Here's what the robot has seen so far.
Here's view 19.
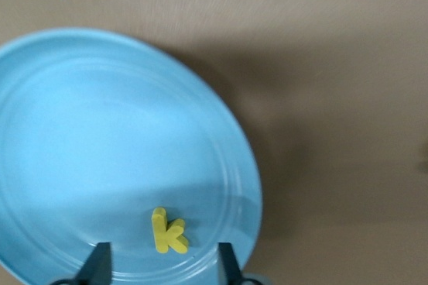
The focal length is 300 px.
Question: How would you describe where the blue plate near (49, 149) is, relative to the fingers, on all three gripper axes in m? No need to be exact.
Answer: To get to the blue plate near (49, 149): 0.08 meters to the left, 0.06 meters up and 0.03 meters forward.

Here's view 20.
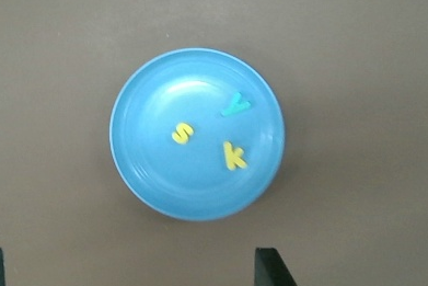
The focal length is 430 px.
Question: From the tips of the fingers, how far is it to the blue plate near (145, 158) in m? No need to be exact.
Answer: Approximately 0.34 meters.

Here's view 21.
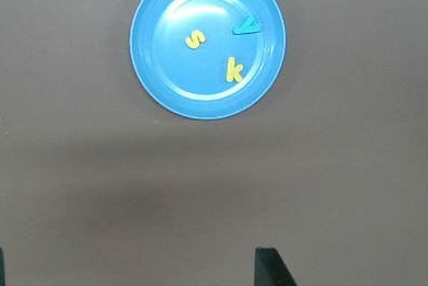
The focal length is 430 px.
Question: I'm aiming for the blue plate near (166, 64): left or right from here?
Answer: Right.

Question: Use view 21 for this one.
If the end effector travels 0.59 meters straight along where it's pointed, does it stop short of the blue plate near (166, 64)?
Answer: no

